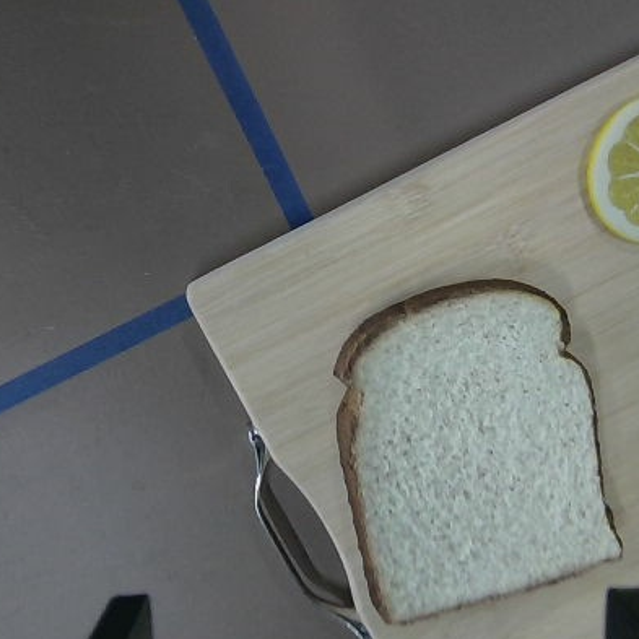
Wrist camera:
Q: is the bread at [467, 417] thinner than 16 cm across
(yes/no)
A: yes
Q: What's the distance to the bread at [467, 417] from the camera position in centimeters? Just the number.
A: 30.9
